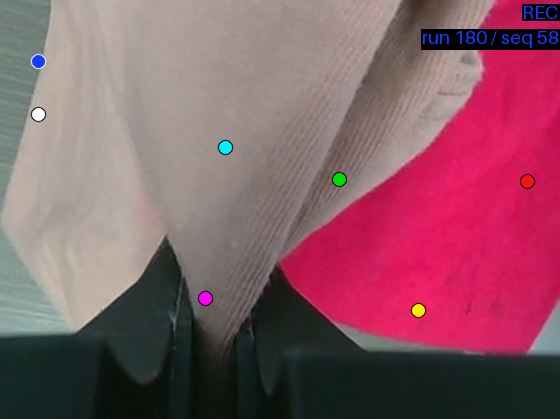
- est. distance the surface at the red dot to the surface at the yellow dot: 0.083 m
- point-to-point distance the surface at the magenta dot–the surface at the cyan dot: 0.024 m
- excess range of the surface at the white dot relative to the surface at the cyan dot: 0.191 m
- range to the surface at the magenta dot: 0.097 m
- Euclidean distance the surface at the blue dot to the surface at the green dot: 0.269 m
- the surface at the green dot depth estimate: 0.111 m
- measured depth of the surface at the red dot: 0.322 m
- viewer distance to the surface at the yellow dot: 0.339 m
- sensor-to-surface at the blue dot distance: 0.330 m
